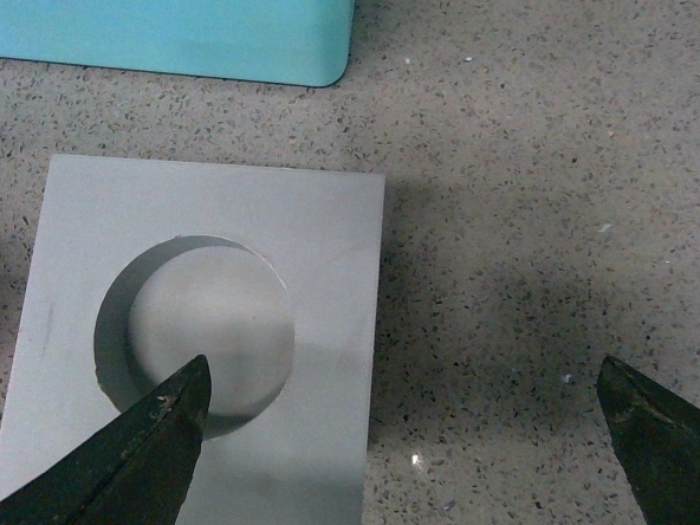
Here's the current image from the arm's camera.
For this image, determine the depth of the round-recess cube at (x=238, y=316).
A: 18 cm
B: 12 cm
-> B
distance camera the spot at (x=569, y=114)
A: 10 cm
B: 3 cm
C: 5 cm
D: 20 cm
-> D
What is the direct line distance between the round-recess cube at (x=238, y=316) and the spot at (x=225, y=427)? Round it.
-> 3 cm
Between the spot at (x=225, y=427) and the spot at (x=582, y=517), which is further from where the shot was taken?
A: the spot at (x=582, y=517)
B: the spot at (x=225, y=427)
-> A
